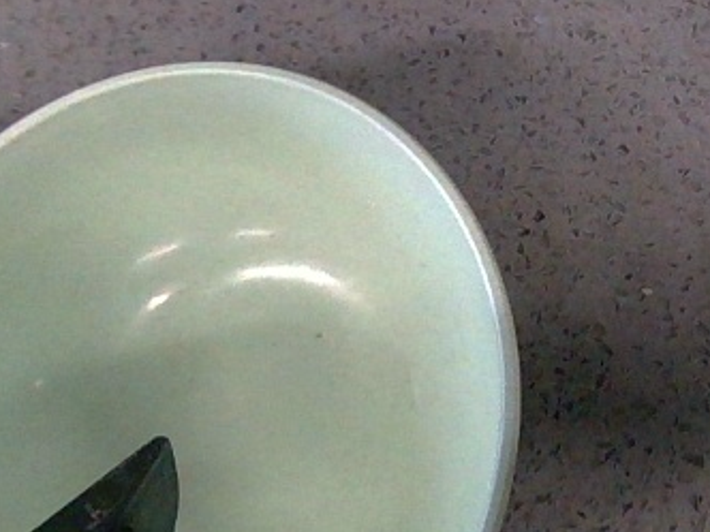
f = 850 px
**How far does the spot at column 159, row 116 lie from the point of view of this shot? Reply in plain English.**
About 17.1 centimetres.

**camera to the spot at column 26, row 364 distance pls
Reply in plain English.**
Close to 19.3 centimetres.

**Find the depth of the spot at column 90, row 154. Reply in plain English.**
Close to 17.7 centimetres.

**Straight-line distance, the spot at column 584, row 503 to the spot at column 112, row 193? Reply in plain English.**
Somewhere around 11.9 centimetres.

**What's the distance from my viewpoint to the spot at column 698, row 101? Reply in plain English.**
Roughly 19.3 centimetres from the viewpoint.

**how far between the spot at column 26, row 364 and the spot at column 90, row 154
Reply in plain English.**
The distance is about 5.0 centimetres.

